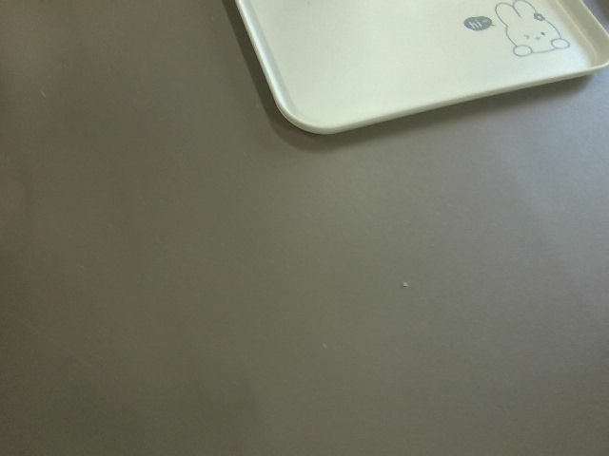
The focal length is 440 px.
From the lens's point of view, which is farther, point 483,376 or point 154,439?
point 483,376

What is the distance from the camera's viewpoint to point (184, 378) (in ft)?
0.877

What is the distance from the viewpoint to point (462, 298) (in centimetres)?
29.6

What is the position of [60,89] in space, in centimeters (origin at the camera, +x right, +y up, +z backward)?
(-19.5, 11.3, -35.2)

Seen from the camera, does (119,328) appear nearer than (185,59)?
Yes

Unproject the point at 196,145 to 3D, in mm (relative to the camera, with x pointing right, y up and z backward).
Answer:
(-82, 65, -337)

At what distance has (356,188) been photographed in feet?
1.075

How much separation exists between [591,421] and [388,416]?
0.124m

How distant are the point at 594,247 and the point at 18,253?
0.400 metres

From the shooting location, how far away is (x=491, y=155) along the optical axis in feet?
1.137

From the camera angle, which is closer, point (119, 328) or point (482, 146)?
point (119, 328)

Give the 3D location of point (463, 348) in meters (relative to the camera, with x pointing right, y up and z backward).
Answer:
(0.101, -0.075, -0.282)

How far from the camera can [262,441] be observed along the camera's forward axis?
255 mm

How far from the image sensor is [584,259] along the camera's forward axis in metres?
0.312

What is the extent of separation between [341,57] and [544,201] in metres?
0.199

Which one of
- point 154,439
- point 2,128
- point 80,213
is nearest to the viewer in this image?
point 154,439

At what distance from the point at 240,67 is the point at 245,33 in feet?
0.129

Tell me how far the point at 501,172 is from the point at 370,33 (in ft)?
0.540

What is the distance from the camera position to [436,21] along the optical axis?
397 mm

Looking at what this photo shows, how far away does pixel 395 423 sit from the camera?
0.857 ft

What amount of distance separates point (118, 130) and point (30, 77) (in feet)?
0.305

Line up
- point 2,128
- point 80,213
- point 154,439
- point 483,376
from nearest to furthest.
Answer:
1. point 154,439
2. point 483,376
3. point 80,213
4. point 2,128

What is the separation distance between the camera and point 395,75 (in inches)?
14.48
